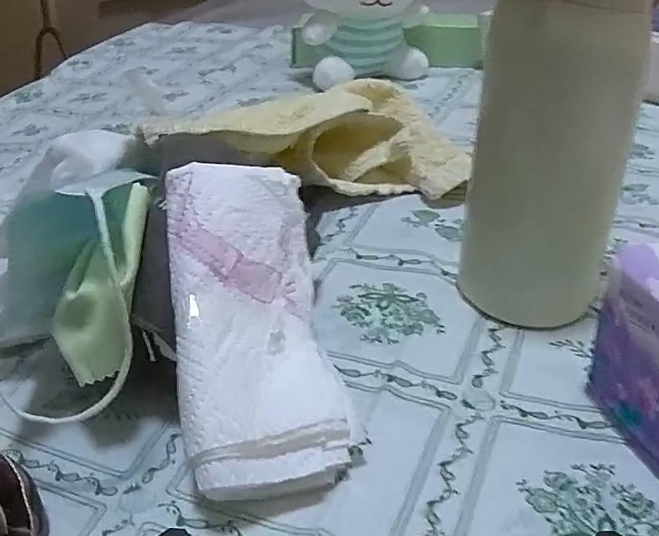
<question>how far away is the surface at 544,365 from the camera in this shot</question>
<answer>26.2 cm</answer>
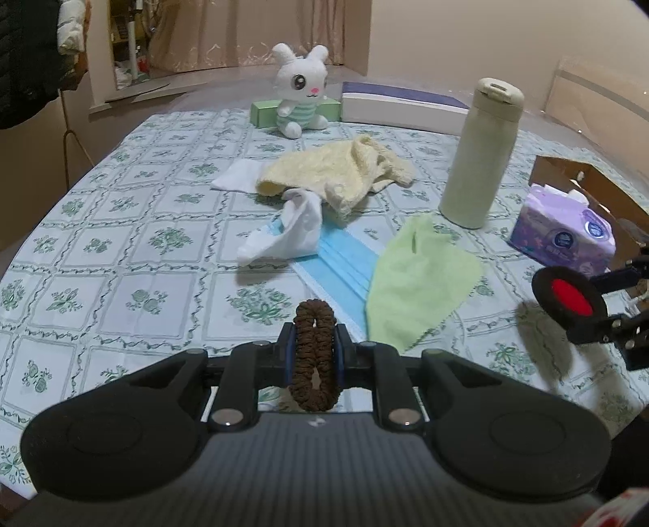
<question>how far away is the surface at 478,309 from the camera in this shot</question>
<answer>24.1 cm</answer>
